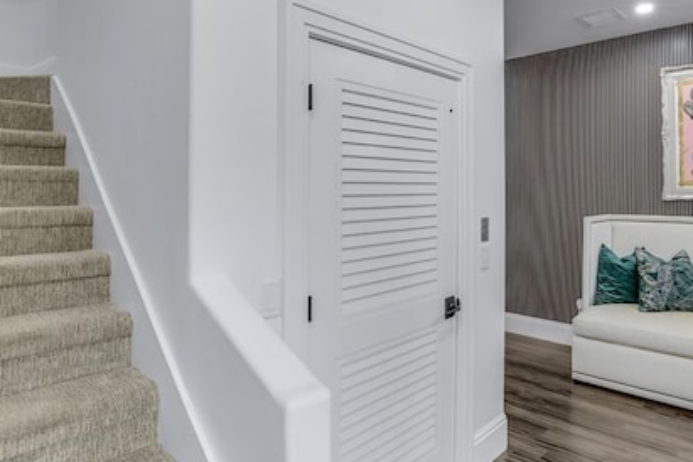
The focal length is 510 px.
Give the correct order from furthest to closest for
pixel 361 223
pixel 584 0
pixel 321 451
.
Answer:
pixel 584 0, pixel 361 223, pixel 321 451

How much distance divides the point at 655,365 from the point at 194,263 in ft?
9.75

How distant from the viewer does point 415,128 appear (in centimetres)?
210

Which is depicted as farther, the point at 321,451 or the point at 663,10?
the point at 663,10

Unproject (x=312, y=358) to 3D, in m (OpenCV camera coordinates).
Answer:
(-0.10, 0.43, 1.80)

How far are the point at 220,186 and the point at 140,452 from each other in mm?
786

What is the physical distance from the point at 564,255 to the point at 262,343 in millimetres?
3757

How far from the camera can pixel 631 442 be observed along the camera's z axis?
106 inches

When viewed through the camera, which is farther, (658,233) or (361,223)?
(658,233)

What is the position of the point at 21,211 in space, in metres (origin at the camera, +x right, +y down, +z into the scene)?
(-1.11, -0.08, 1.92)

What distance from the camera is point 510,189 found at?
4737 millimetres

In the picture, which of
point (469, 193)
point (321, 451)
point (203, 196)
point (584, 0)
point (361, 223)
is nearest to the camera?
point (321, 451)

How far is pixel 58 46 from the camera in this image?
94.8 inches

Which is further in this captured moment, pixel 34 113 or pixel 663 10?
pixel 663 10

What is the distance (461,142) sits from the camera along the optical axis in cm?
232

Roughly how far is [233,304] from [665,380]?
2922mm

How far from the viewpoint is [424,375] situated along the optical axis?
2231mm

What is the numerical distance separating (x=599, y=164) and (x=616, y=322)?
4.80 feet

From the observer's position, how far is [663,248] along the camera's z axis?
3.59 metres

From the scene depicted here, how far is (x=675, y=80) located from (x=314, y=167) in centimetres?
330

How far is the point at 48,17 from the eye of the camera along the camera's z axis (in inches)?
145

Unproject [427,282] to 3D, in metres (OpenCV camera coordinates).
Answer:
(0.36, 0.22, 2.22)

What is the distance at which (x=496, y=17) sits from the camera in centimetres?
249
